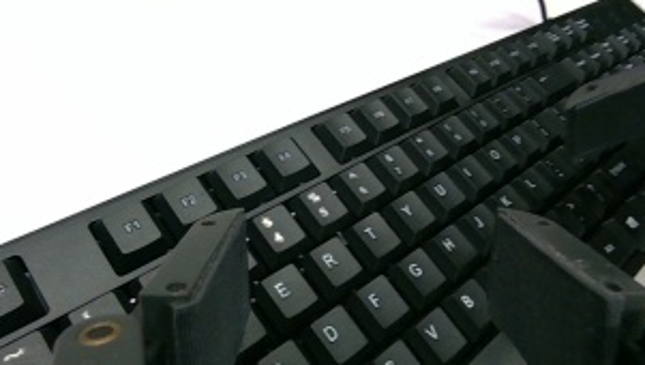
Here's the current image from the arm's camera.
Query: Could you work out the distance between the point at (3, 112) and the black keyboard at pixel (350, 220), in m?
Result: 0.132
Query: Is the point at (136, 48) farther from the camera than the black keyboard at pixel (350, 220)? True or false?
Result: True
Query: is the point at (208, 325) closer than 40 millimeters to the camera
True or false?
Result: False
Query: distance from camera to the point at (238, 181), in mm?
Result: 155
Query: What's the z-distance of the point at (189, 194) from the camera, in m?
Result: 0.148
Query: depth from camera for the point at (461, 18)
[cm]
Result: 29.8
